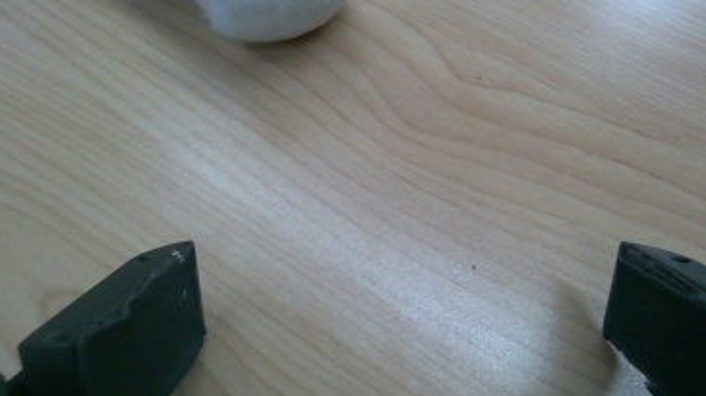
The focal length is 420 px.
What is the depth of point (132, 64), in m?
0.134
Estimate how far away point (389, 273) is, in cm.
10.6
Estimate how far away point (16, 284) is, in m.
0.103
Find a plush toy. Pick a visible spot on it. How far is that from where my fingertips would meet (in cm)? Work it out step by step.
Where the fingertips would meet: pixel (398, 256), depth ~ 11.2 cm
Plush toy: pixel (250, 20), depth ~ 11.7 cm
Forward = object depth - fingertip depth = 11.7 - 11.2 = 0.5 cm
Right of the fingertips ~ -4.1 cm
Down from the fingertips ~ -6.6 cm
Straight-line distance = sqrt(forward**2 + right**2 + down**2) = sqrt(0.5**2 + (-4.1)**2 + (-6.6)**2) = 7.8 cm
